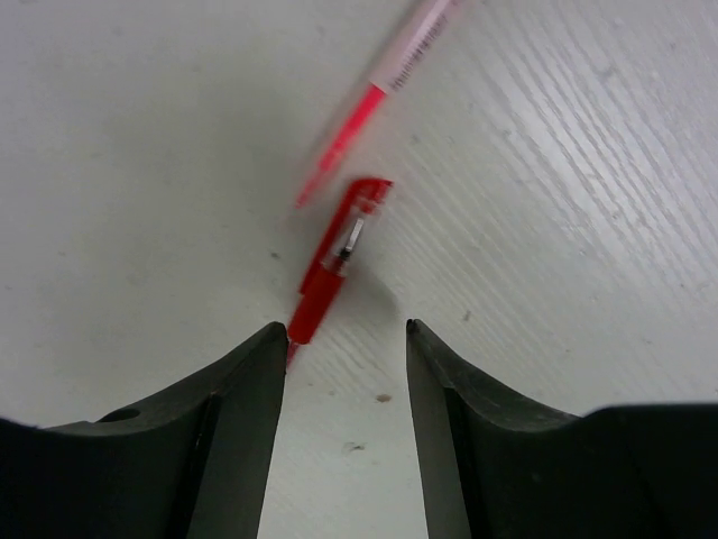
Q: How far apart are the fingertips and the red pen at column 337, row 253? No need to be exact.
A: Approximately 0.03 m.
